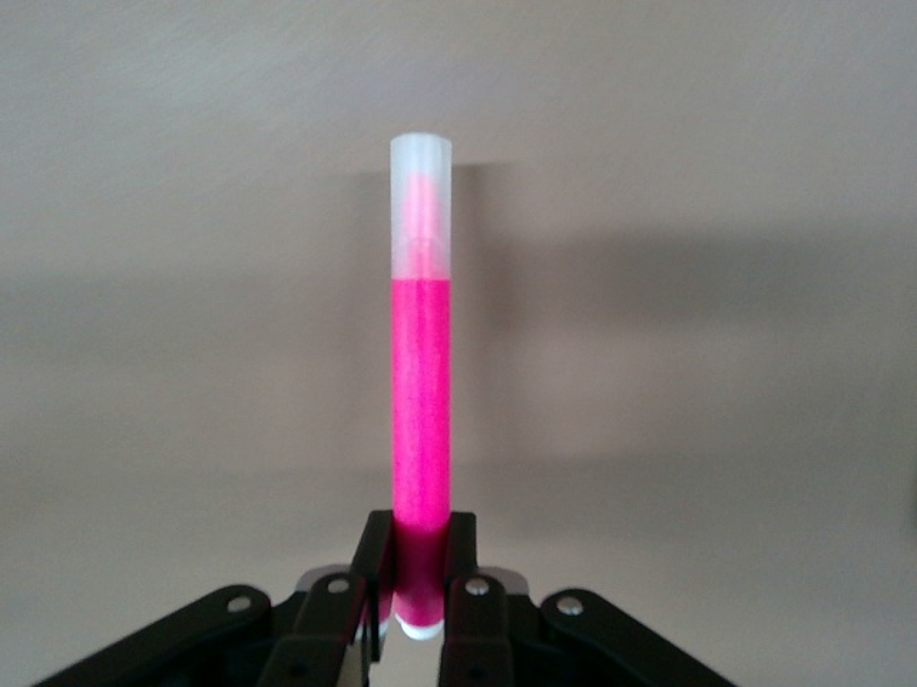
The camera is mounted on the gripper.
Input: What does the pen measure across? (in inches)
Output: ~0.6 inches.
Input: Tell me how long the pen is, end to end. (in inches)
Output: ~5.0 inches.
